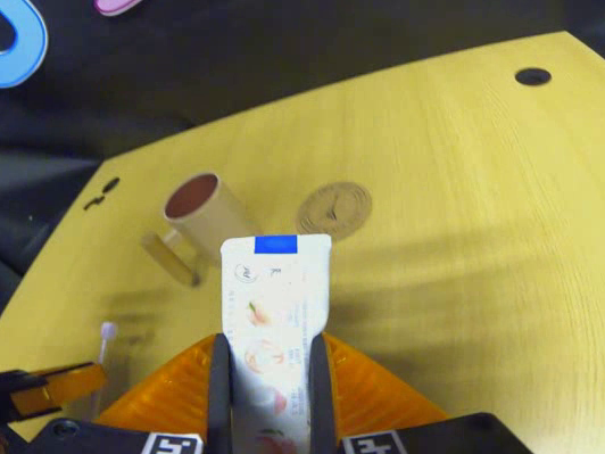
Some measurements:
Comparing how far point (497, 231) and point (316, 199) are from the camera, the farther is point (316, 199).
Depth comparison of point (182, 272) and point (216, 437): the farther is point (182, 272).
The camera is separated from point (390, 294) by 13.0 inches.
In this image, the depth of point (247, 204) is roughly 19.9 inches.
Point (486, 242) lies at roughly 12.5 inches from the camera.
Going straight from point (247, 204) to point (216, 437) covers 17.4 inches.
